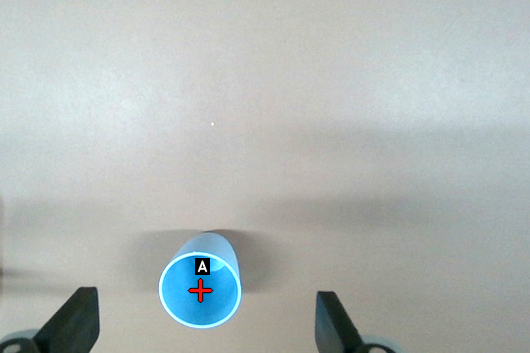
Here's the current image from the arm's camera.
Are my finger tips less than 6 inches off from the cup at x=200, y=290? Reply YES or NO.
NO.

